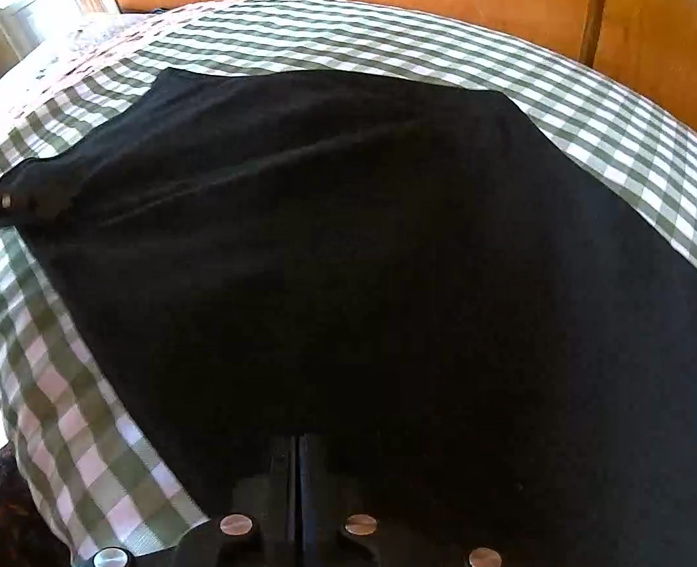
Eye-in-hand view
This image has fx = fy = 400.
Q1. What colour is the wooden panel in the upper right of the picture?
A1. The wooden panel is orange-brown.

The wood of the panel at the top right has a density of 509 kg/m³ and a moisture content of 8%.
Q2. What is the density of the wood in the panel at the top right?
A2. The wood has a density of 509 kg/m³.

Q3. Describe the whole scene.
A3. A large black piece of fabric, possibly a garment, is spread over a green-and-white checked bedcover. An orange-brown wooden panel runs along the top, and light comes in from the upper left. Dark gripper parts with round metal fasteners show at the bottom edge.

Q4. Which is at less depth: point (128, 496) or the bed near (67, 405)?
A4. Point (128, 496).

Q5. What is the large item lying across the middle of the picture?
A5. It is a large piece of black fabric, possibly a garment, spread out fairly flat.

